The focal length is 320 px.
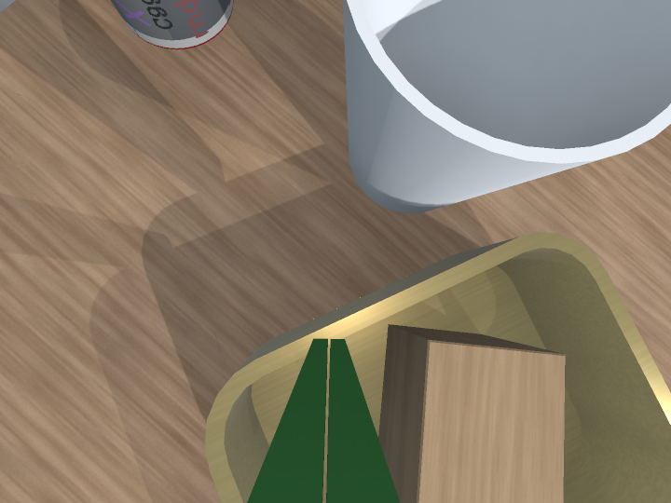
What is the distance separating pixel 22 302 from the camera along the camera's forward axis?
0.137 metres

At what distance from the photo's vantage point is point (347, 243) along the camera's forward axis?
0.495 feet

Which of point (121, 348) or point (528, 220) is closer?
point (121, 348)

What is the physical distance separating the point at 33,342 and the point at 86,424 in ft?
0.134

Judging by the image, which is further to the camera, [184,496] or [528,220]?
[528,220]

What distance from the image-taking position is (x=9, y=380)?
132mm

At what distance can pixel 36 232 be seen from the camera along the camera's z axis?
141 mm

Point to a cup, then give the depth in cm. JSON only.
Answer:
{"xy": [497, 91], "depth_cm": 13.1}

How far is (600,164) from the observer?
167mm

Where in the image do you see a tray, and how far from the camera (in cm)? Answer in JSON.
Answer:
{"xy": [497, 304], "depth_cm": 15.0}

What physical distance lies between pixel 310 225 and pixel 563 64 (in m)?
0.108

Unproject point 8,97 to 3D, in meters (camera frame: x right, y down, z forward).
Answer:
(-0.149, -0.070, 0.147)

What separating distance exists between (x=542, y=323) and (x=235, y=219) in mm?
146

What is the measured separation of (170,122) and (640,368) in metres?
0.208

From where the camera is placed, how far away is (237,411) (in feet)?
0.358

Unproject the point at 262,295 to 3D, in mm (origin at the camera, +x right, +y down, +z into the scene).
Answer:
(-33, 20, 145)

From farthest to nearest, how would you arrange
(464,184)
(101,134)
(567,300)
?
(101,134), (567,300), (464,184)

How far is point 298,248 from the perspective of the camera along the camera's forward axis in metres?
0.149

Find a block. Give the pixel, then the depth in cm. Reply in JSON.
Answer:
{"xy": [472, 418], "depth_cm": 9.3}

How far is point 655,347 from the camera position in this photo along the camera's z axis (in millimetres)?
156
